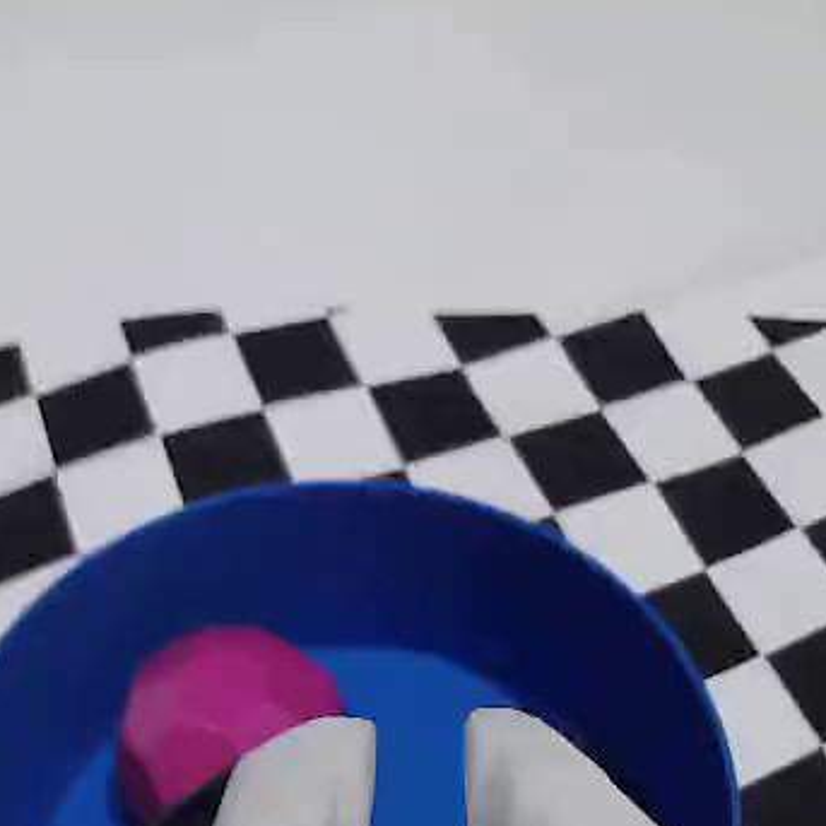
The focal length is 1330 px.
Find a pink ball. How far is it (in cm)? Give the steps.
Position in the image: (225, 689)
Opposite edges: (118, 754), (299, 653)
Size in pixels = √((299 − 118)² + (754 − 653)²) = 207 px
Actual size ≈ 2.9 cm
Distance from the camera = focal length × actual size / size in pixels = 1330 × 2.9 / 207 = 18.6 cm
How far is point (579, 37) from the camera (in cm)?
32.5
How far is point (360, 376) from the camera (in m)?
0.251
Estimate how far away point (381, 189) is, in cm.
28.7
